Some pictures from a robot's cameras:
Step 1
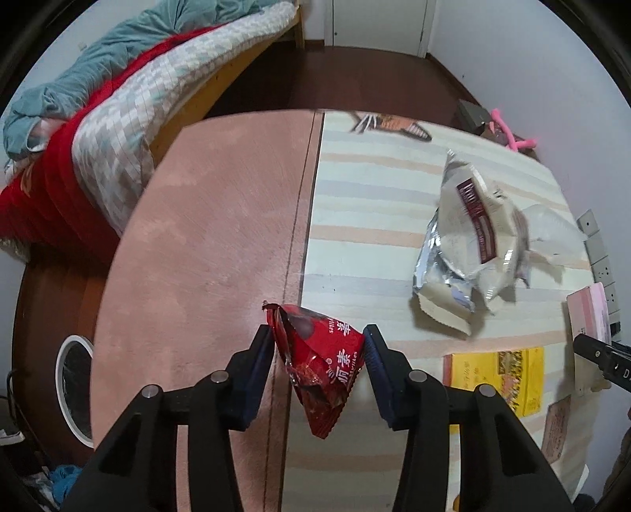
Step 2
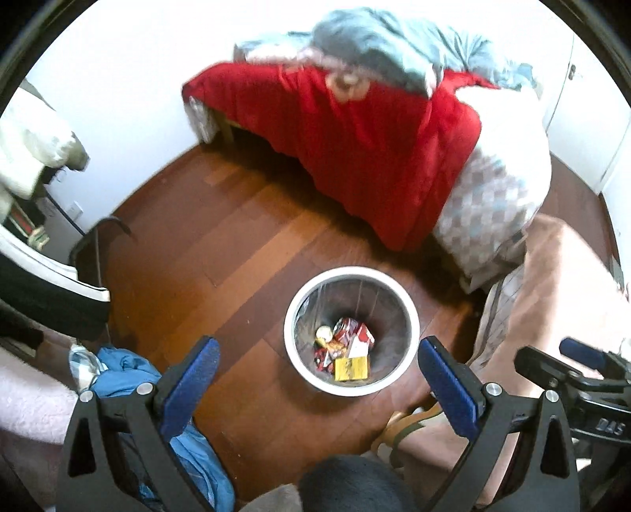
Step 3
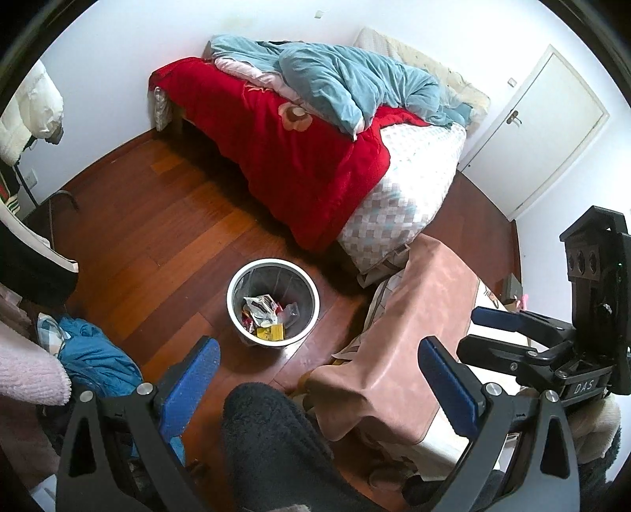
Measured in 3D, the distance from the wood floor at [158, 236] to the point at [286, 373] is 763 millimeters.
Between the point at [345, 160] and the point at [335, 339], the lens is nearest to the point at [345, 160].
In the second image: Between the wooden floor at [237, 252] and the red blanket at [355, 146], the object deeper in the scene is the wooden floor.
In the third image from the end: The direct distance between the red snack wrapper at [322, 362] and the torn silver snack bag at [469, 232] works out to 130 millimeters.
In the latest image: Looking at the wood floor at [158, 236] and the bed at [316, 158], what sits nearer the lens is the bed.
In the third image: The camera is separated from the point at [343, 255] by 1079 millimeters.
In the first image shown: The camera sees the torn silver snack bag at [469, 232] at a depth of 141 millimeters.
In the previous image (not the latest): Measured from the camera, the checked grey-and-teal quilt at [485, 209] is 439 millimeters away.
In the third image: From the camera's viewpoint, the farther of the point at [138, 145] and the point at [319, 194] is the point at [138, 145].
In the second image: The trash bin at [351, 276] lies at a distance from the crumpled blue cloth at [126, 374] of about 620 millimeters.
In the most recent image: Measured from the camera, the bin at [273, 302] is 772 millimeters away.
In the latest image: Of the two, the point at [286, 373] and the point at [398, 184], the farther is the point at [286, 373].
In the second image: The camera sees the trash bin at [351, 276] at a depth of 486 millimeters.
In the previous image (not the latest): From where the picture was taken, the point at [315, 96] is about 572 millimeters away.
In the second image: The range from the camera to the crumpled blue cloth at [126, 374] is 432 millimeters.
